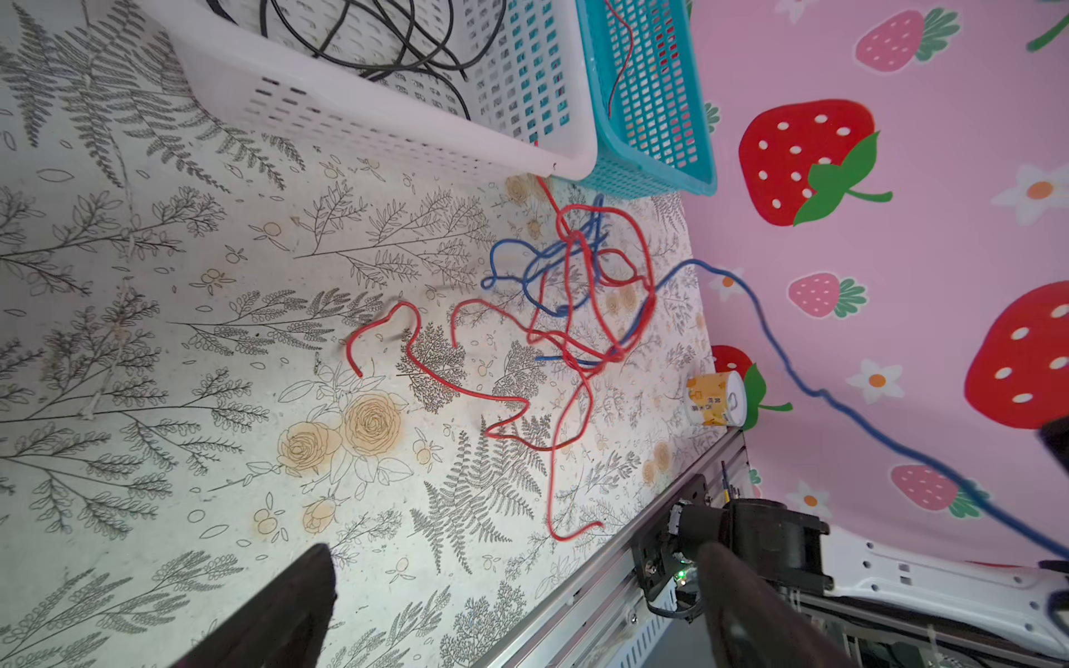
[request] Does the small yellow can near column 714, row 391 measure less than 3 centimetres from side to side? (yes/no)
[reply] No
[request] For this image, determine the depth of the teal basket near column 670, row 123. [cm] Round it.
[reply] 48 centimetres
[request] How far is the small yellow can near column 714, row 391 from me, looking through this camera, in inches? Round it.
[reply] 21 inches
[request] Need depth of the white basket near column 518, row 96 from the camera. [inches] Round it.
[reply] 12 inches
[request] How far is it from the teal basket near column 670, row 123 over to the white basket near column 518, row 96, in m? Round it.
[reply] 0.28 metres
